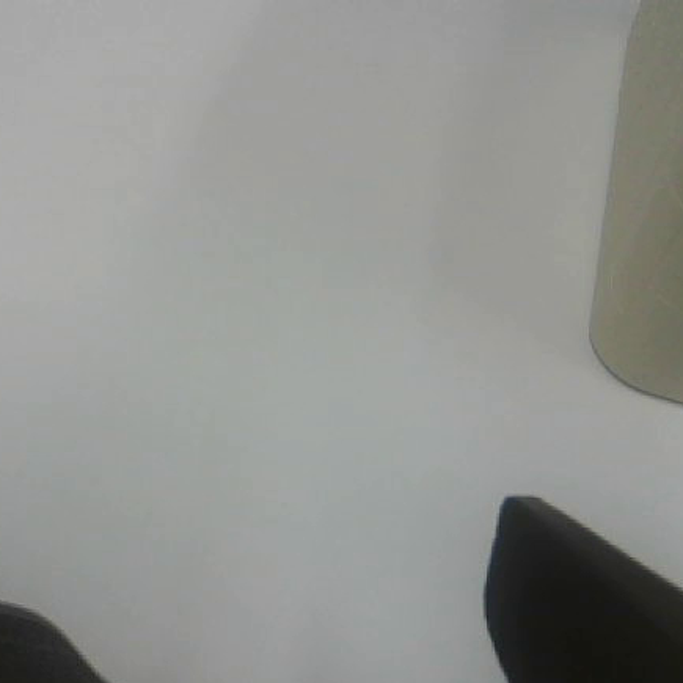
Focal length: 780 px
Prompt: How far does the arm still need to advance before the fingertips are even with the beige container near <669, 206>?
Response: Around 8.9 inches.

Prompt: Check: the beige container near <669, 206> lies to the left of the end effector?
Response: No.

